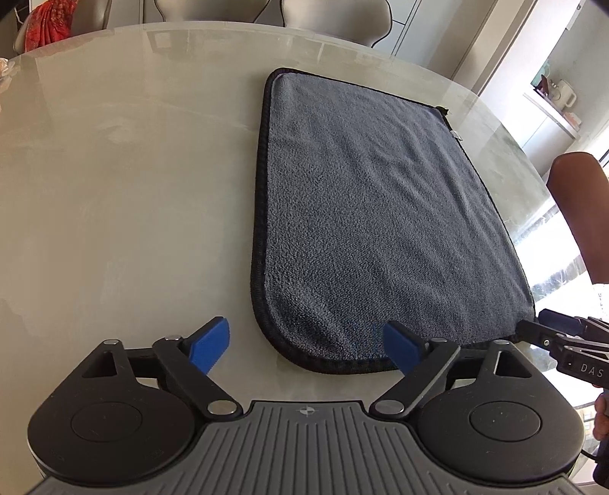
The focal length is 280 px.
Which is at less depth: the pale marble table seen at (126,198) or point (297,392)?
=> point (297,392)
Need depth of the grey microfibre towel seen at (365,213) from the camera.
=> 8.8 inches
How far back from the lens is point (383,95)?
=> 14.3 inches
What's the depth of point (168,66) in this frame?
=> 11.7 inches
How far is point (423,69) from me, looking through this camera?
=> 21.9 inches
